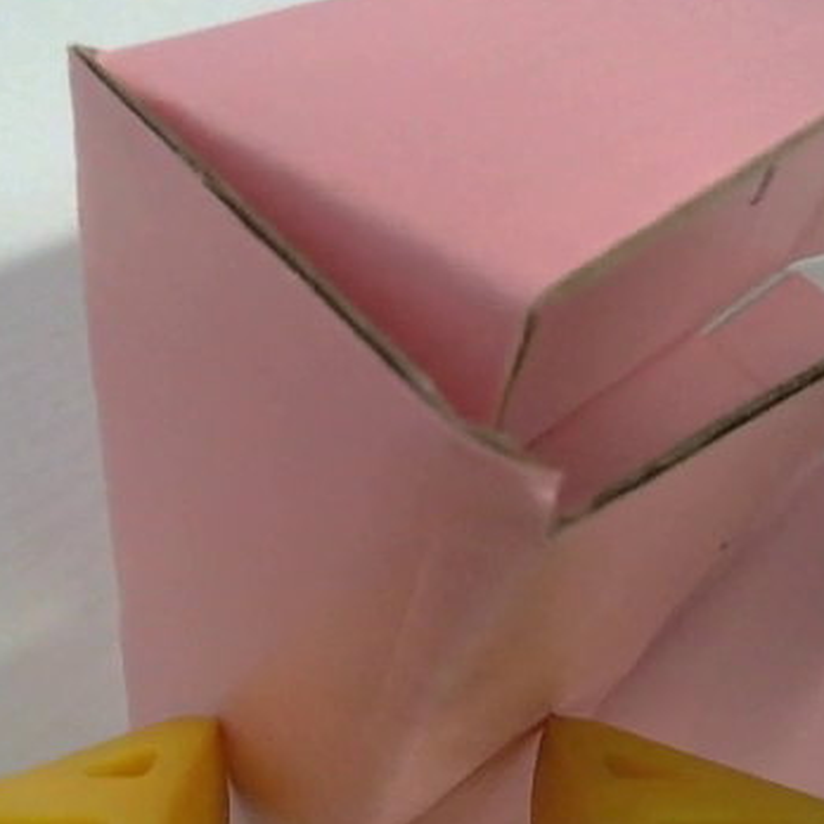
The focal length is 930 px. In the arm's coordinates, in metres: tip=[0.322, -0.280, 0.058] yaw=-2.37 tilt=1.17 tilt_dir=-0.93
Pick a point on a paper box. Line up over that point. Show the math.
Paper box: at (344, 325)
Where the gripper would land: (401, 763)
Offset right in the image ≈ -0.020 m
Offset up in the image ≈ 0.005 m
Image right, in the arm's axes = (cos(yaw), sin(yaw)) = (cos(-2.37), sin(-2.37)) = (-0.717, -0.697)
Image up, in the arm's axes = (-sin(yaw), cos(yaw)) = (0.697, -0.717)
Move = offset right × image right + offset up × image up = -0.020 × (-0.717, -0.697) + 0.005 × (0.697, -0.717) = (0.018, 0.010) m
New position = tip + move = (0.322, -0.280) + (0.018, 0.010) = (0.340, -0.270) m
Distance to move = √(0.018² + 0.010²) = 0.021 m
Lined up to begin with (within 0.02 m)? 0.021 ≥ 0.02, so no
